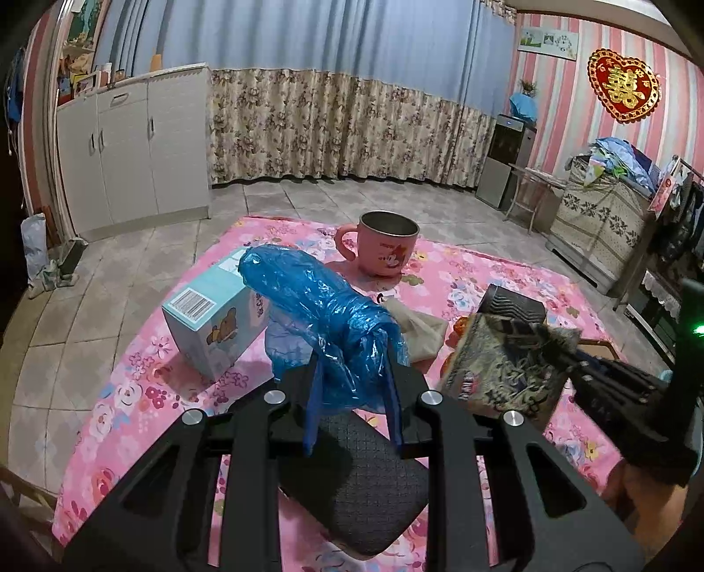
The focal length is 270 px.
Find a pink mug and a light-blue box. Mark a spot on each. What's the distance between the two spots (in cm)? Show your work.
Pink mug: at (387, 237), depth ≈ 31.9 cm
Light-blue box: at (214, 316), depth ≈ 18.1 cm
Offset across the image ≈ 16.3 cm
Depth offset = 31.9 − 18.1 = 13.8 cm
Total distance = √(offset across the image² + depth offset²) = √(16.3² + 13.8²) = 21.4 cm
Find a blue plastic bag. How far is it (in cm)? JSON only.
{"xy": [316, 312], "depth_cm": 12.5}
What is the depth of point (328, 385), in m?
0.112
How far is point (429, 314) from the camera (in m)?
0.318
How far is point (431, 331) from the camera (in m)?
0.260
